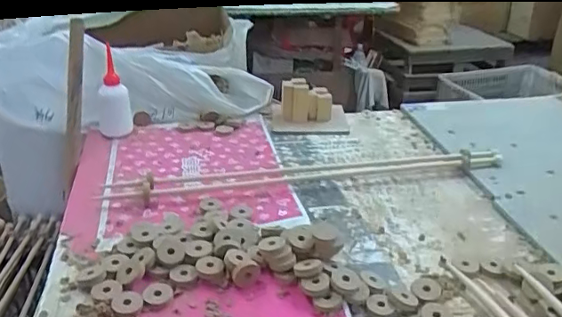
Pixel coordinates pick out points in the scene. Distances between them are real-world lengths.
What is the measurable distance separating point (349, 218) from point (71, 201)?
450 millimetres

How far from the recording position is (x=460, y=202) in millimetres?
824

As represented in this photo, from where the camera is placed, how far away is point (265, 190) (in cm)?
85.0

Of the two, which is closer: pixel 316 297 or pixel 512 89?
pixel 316 297

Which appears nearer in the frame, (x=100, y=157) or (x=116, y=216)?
(x=116, y=216)

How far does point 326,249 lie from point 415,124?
51.3 cm

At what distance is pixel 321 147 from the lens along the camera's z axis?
3.299 ft

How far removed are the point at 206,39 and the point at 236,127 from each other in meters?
0.366

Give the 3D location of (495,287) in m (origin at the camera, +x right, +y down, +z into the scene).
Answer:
(0.271, 0.162, 0.654)

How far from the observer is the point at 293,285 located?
2.089ft

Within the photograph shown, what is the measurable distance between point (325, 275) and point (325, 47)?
2338 millimetres

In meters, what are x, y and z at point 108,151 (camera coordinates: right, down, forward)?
(-0.314, -0.012, 0.946)

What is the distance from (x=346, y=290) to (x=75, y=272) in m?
0.342

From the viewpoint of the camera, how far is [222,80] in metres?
1.230

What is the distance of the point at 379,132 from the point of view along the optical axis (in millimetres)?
1076

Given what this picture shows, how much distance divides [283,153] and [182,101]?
26.5 cm

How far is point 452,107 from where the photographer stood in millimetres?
1126

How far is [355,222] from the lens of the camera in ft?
2.559

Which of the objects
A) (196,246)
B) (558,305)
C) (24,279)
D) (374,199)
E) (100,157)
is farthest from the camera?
(24,279)

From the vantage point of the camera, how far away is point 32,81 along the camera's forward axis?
1026 mm

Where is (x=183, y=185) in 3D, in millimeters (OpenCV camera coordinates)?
(-161, 45, 854)

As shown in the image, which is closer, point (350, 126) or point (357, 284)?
point (357, 284)

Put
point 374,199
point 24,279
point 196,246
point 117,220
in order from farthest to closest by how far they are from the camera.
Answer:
point 24,279 → point 374,199 → point 117,220 → point 196,246
